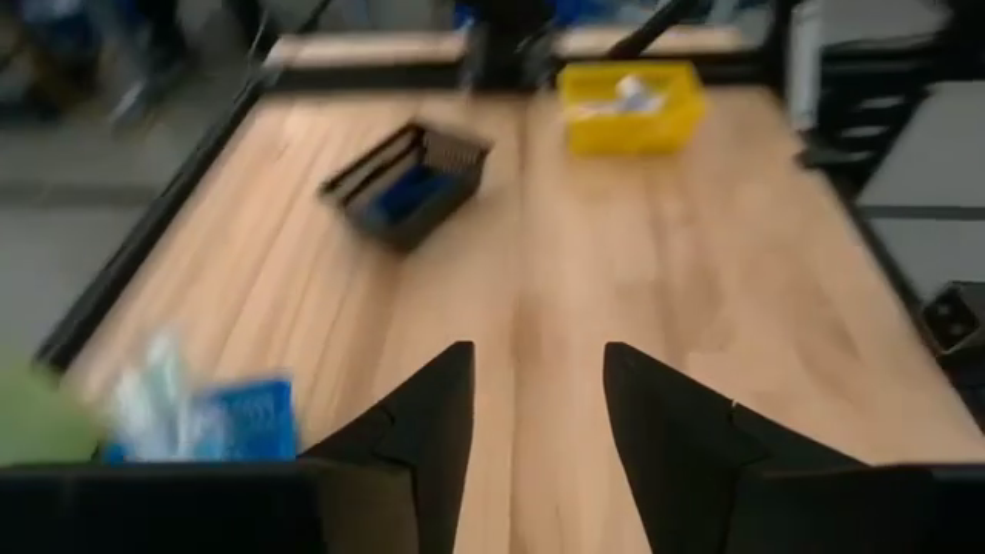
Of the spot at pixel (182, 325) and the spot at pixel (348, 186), the spot at pixel (182, 325) is lower.
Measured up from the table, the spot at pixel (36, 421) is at 9.4 cm.
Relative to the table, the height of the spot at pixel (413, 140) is 3.4 cm.
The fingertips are 25.9 cm off the table.
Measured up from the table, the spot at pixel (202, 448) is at 5.2 cm.
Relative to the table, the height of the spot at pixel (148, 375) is 7.7 cm.
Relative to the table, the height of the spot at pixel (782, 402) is 0.0 cm.
